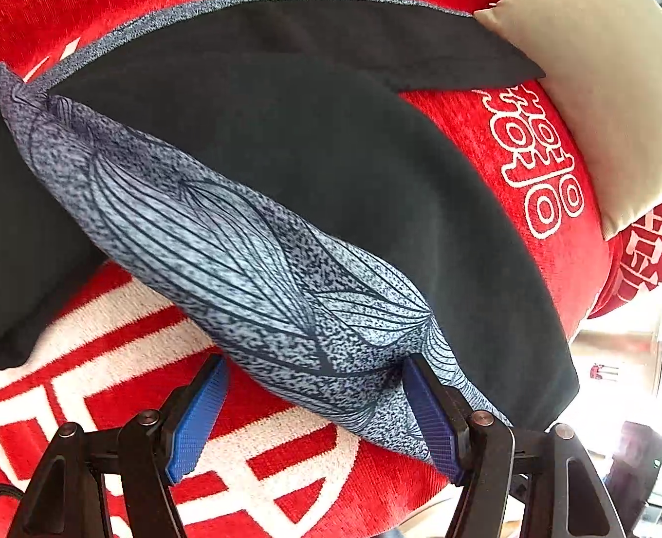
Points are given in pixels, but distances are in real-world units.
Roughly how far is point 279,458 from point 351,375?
62mm

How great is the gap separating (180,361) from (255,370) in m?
0.040

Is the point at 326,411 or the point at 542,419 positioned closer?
the point at 326,411

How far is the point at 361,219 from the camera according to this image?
0.142 m

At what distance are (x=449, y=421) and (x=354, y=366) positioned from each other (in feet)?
0.149

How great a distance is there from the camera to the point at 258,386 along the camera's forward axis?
126 mm

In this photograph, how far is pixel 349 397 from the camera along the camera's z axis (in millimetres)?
113

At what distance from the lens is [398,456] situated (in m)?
0.144

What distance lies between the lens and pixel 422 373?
0.101 meters

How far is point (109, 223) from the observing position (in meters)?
0.086

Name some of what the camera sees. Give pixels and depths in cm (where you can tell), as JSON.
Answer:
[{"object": "red blanket", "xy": [240, 472], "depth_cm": 11.8}, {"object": "black pants", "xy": [313, 151], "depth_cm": 14.2}, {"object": "beige cushion", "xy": [605, 92]}]

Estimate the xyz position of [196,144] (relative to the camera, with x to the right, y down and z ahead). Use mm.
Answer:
(-64, -61, 126)

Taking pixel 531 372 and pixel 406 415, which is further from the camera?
pixel 531 372

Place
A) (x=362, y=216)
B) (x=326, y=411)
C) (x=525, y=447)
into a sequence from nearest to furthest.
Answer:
(x=525, y=447), (x=326, y=411), (x=362, y=216)

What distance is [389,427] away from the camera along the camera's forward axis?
0.123 meters

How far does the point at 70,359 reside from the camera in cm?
10.0

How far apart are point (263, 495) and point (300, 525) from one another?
3.3 centimetres

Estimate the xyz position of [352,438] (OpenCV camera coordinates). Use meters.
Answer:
(0.012, 0.087, 0.137)
